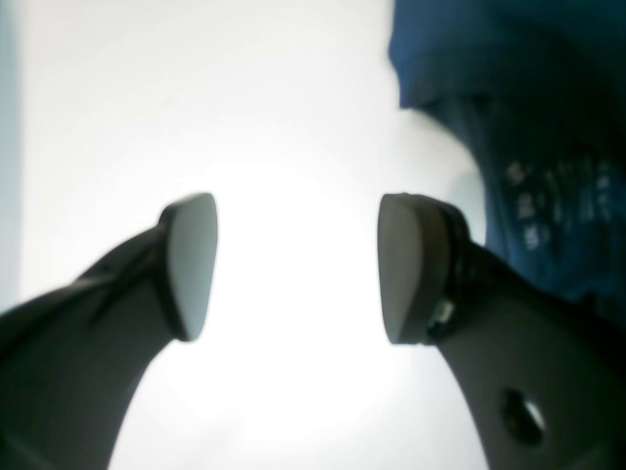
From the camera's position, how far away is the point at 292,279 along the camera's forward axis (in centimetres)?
22.5

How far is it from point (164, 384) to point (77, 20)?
30.8 centimetres

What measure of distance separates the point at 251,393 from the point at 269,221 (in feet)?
0.413

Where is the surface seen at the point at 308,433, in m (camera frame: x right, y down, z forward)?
(-0.004, 0.133, 0.235)

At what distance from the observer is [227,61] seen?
0.225m

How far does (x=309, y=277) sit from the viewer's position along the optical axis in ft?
0.720

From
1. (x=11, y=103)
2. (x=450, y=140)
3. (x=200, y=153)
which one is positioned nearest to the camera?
(x=450, y=140)

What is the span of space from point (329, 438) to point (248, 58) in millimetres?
246

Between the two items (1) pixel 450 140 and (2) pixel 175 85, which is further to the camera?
(2) pixel 175 85

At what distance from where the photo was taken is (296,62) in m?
0.205

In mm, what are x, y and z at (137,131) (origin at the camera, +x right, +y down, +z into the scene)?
(-135, -79, 267)

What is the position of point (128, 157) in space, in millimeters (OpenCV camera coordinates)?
(-146, -61, 275)

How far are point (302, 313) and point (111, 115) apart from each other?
218 millimetres

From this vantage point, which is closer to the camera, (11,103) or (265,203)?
(265,203)

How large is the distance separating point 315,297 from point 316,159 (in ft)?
0.273

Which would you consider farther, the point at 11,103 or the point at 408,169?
the point at 11,103

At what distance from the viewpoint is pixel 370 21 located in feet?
0.606

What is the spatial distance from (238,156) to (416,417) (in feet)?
0.625

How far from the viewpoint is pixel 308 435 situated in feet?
0.771

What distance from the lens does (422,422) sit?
0.200 metres

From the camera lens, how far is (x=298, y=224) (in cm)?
21.8

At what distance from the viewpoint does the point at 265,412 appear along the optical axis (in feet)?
0.814

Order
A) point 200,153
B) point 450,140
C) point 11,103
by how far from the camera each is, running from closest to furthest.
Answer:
point 450,140 → point 200,153 → point 11,103
